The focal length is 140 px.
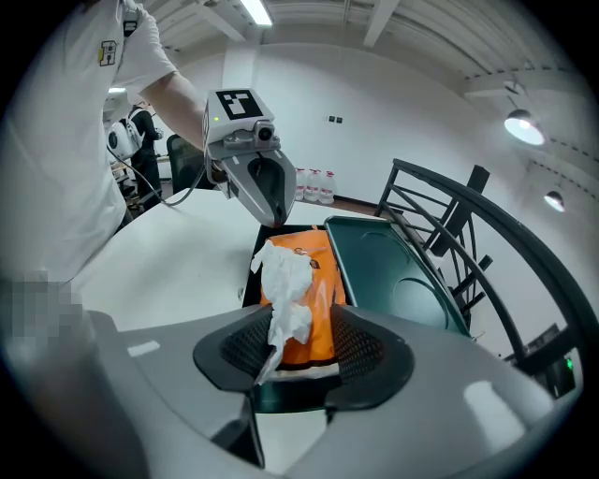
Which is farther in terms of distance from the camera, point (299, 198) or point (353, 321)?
point (299, 198)

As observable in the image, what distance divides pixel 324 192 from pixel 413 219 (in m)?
1.800

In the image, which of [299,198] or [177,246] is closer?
[177,246]

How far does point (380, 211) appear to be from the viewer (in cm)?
129.3

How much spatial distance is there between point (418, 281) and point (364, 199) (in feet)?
8.731

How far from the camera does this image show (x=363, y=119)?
1769 mm

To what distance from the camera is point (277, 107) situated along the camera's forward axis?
191.2 cm

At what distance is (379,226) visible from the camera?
260 mm

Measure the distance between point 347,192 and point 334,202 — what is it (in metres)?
0.316

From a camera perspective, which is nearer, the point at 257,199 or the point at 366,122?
the point at 257,199

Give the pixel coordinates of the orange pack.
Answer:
(315,271)

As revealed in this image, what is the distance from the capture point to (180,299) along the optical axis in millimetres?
171

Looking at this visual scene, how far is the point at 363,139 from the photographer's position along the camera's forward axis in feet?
6.391

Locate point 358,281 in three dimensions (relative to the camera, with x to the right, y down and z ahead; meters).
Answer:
(0.070, 0.053, 0.160)

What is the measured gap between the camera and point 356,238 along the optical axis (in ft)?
0.748

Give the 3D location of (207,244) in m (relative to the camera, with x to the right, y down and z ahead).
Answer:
(-0.206, 0.016, 0.277)

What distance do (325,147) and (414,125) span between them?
1.579 metres

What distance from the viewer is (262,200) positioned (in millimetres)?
154
